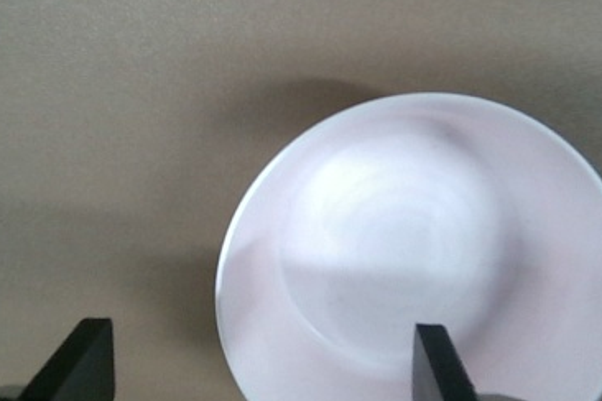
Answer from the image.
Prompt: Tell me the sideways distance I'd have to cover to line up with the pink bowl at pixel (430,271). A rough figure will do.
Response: right: 6 centimetres

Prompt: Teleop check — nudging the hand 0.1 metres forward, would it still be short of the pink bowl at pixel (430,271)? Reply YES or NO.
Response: NO

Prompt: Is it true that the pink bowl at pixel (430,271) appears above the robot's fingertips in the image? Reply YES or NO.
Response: YES

